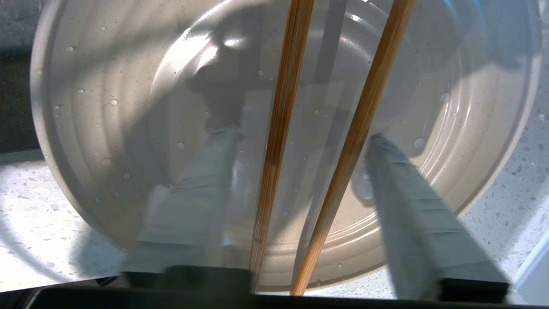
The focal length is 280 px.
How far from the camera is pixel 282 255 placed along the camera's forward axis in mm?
179

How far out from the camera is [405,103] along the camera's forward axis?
139 mm

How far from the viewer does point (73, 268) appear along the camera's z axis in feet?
0.574

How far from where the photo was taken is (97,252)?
0.169 meters

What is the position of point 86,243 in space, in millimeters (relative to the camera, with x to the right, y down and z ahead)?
(-115, 53, 166)

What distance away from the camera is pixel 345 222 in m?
0.176

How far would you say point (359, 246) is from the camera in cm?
17.8

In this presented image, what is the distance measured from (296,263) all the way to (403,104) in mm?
115

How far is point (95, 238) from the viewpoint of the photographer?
0.540 ft

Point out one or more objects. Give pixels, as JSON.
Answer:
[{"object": "plate", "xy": [86, 129]}, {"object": "counter", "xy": [34, 206]}]

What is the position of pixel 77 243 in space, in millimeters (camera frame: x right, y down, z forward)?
(-120, 53, 165)

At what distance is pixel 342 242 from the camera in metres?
0.182
